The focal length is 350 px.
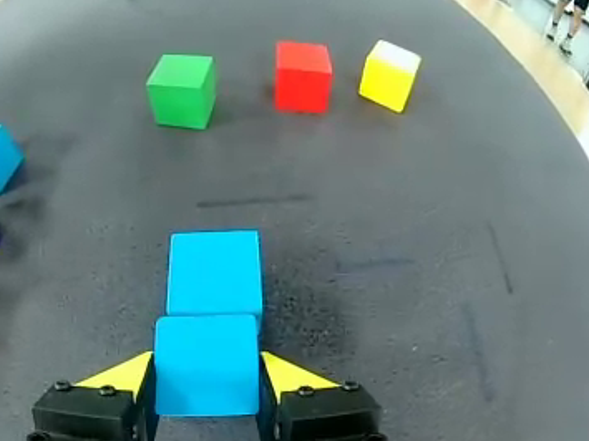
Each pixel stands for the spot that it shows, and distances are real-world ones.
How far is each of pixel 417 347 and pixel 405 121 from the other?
0.447 feet

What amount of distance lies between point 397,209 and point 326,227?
40 millimetres

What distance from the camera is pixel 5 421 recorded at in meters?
0.088

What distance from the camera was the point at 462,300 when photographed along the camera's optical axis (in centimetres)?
14.7

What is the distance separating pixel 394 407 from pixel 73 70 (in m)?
0.293

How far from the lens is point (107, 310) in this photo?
0.124 m

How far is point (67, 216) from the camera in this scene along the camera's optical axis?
0.145 metres

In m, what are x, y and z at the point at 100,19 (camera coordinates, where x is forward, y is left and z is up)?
(0.261, 0.176, 0.201)

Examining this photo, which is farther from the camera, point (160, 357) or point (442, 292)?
point (442, 292)

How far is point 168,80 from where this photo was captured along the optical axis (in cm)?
16.2

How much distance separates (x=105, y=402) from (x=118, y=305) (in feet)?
0.229

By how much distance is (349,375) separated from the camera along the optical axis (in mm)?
125

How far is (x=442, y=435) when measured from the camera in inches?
4.49

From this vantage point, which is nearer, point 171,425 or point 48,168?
point 171,425

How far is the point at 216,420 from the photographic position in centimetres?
10.9

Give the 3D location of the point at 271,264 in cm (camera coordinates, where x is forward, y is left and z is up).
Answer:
(14.6, 1.0, -1.8)

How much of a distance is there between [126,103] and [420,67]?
0.220 meters

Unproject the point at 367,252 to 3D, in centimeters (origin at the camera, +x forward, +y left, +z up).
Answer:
(15.5, -3.3, -1.4)

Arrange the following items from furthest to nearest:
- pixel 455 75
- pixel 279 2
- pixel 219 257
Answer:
pixel 279 2
pixel 455 75
pixel 219 257

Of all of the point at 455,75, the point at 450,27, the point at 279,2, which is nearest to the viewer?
the point at 455,75

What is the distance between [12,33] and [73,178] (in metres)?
0.282

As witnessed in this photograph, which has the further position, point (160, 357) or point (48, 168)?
point (48, 168)

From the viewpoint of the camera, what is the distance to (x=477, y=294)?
5.91 inches
